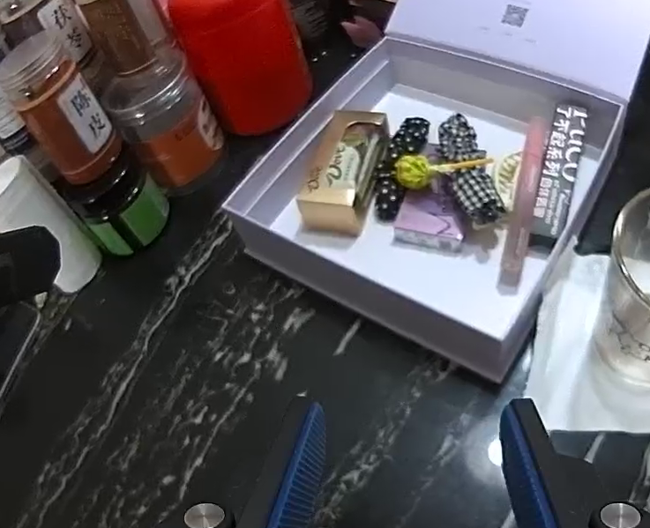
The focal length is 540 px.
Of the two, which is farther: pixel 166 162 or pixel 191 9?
pixel 166 162

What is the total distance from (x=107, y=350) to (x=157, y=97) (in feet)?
0.676

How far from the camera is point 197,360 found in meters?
0.394

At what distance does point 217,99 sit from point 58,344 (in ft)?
0.852

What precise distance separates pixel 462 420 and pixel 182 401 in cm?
19.8

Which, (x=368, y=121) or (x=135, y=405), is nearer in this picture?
(x=135, y=405)

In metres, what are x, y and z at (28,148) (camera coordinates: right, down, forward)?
(-0.261, -0.098, 0.416)

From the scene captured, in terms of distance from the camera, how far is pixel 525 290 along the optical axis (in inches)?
13.86

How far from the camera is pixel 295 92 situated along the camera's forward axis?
489 mm

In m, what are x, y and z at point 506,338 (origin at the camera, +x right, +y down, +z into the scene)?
(0.100, 0.042, 0.289)

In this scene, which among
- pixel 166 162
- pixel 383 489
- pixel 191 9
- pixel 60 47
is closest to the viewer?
pixel 383 489

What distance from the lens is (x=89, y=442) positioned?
1.244 ft

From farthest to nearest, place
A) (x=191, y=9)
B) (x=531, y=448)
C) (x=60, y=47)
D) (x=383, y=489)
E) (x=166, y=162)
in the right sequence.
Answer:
(x=166, y=162), (x=191, y=9), (x=60, y=47), (x=383, y=489), (x=531, y=448)

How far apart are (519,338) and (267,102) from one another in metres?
0.305

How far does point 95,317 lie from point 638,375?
418 mm

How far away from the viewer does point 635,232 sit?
262 mm

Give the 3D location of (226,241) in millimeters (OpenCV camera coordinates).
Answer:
(-83, -18, 449)

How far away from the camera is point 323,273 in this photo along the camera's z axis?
363 mm

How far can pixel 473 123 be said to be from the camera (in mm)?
448

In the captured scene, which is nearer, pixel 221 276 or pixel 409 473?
pixel 409 473

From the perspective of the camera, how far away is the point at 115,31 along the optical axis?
0.370 meters

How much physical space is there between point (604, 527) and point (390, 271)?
12.68 inches

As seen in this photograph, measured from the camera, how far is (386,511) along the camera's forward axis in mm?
301
